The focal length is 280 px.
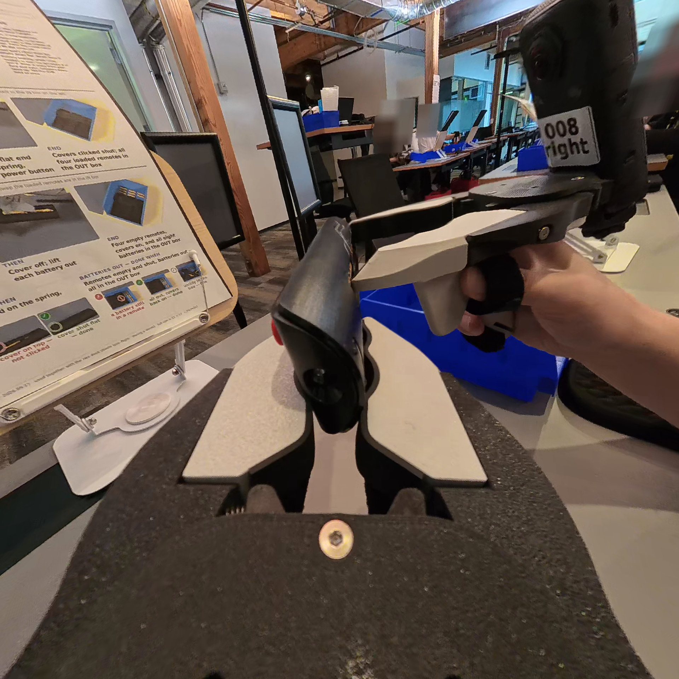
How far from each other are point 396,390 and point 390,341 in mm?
27

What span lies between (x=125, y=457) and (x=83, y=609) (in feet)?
1.370

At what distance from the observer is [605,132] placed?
146mm

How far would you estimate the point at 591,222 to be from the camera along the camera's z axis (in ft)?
0.570

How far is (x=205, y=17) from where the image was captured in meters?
3.806

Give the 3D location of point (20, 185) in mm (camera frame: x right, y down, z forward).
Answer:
(-312, -151, 279)

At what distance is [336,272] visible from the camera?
0.332 feet

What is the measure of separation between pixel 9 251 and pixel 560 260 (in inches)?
18.01

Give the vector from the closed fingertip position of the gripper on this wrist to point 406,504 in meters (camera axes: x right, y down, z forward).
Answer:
(0.015, 0.041, -0.087)

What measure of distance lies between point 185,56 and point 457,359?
125.12 inches

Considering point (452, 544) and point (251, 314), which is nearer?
point (452, 544)

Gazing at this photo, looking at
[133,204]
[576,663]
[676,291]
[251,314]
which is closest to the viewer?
[576,663]

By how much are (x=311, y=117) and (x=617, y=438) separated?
2488 mm

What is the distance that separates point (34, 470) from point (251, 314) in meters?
2.078

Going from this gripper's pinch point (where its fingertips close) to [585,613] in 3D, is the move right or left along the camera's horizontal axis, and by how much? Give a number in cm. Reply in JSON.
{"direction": "right", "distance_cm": 4.0}

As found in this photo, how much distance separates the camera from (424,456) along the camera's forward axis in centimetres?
6.8

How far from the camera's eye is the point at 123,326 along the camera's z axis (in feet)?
1.058

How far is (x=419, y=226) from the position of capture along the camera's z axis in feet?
0.687

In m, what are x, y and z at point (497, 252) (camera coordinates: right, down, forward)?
(0.077, -0.042, 0.139)

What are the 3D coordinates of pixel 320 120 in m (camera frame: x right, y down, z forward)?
(-0.132, -1.566, 2.033)

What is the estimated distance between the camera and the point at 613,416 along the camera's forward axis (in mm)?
306

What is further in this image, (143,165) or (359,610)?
(143,165)

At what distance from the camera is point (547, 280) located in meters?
0.164

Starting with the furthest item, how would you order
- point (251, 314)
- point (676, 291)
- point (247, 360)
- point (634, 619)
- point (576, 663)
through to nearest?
point (251, 314)
point (676, 291)
point (634, 619)
point (247, 360)
point (576, 663)

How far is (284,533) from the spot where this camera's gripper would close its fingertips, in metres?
0.104

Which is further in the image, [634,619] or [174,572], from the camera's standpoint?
[634,619]

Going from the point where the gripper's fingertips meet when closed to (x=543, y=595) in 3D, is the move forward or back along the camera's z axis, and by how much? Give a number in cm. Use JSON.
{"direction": "back", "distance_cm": 10.1}
